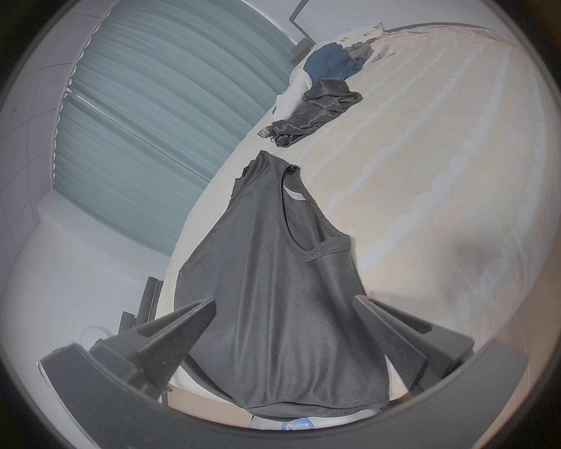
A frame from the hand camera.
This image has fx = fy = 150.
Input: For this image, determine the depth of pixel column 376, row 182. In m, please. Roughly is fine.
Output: It's about 0.14 metres away.
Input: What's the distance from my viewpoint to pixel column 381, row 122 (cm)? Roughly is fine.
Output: About 17 centimetres from the camera.
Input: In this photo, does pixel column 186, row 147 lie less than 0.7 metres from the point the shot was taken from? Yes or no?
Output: No
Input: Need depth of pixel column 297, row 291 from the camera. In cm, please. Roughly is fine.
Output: Close to 15 centimetres.
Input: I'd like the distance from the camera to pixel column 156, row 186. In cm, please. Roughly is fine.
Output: Close to 149 centimetres.
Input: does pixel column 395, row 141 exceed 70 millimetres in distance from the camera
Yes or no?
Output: Yes
